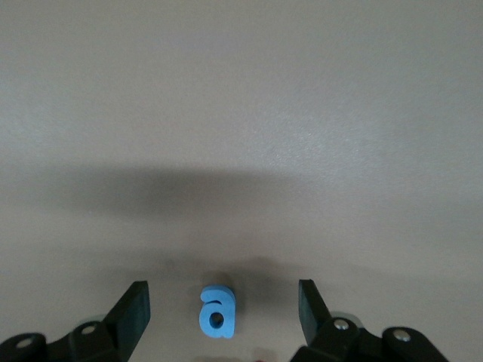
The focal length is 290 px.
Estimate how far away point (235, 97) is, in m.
0.192
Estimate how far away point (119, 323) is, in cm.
11.5
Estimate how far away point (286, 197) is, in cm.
19.4
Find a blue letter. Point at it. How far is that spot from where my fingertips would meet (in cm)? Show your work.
Where the fingertips would meet: at (224, 288), depth: about 16.4 cm
Blue letter: at (216, 314), depth: about 19.9 cm
Ahead = object depth - fingertip depth = 19.9 - 16.4 = 3.5 cm
Right of the fingertips: about -0.7 cm
Down from the fingertips: about 3.1 cm
Distance = sqrt(ahead^2 + right^2 + down^2) = sqrt(3.5^2 + (-0.7)^2 + 3.1^2) = 4.7 cm
